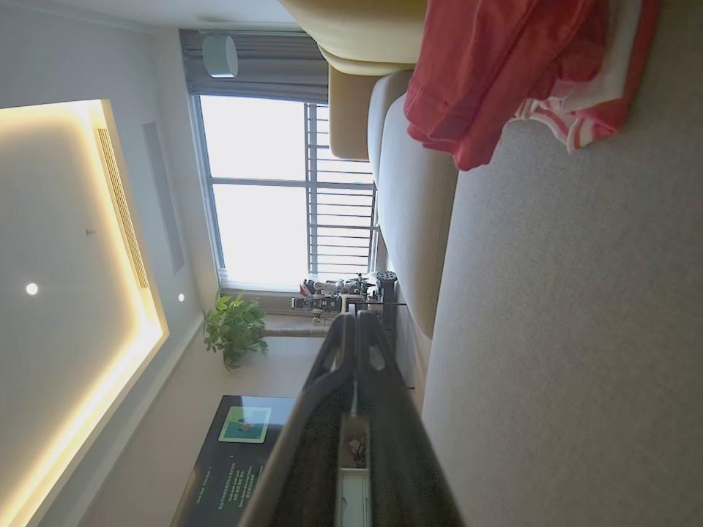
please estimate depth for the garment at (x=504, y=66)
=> Approximately 0.17 m
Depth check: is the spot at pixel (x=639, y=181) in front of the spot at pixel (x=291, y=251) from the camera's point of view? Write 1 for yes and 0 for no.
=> 1
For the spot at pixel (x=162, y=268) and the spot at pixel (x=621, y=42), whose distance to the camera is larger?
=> The spot at pixel (x=162, y=268)
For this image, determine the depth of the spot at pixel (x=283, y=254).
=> Approximately 3.94 m
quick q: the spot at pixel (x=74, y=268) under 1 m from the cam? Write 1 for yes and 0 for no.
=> 0
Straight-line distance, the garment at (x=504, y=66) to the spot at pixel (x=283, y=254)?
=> Approximately 3.85 m
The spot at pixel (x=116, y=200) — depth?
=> Approximately 2.64 m
